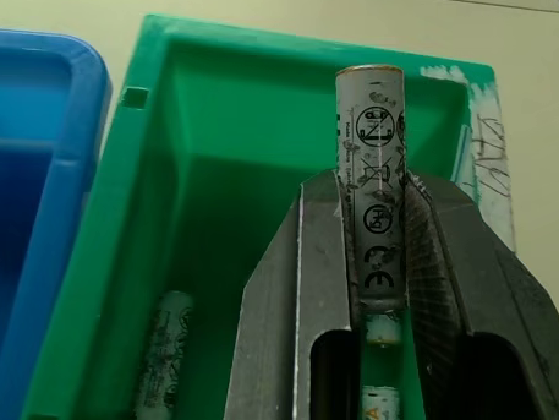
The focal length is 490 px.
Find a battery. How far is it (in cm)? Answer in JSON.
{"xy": [155, 398], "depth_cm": 16.6}
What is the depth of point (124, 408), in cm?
15.4
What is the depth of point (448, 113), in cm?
17.6
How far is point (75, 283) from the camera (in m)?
0.12
